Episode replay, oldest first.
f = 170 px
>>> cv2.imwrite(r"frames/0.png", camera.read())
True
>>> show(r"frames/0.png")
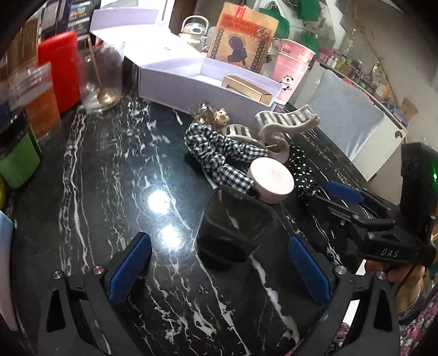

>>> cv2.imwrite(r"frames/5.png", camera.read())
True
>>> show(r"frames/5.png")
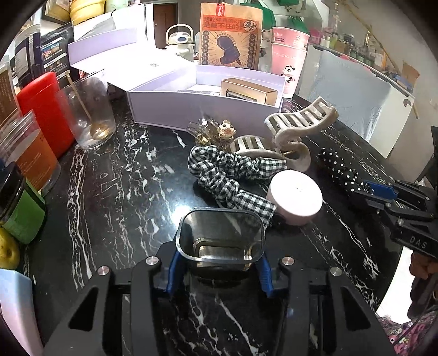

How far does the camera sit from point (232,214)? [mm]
90 mm
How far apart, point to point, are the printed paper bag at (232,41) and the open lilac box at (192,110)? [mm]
283 mm
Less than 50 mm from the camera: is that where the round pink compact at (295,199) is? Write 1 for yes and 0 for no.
0
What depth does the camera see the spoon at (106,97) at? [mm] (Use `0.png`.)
190 mm
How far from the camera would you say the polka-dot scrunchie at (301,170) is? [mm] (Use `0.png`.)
184 mm
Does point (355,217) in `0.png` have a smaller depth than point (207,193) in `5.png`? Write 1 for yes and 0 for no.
1
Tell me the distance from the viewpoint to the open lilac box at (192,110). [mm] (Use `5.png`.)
193 mm
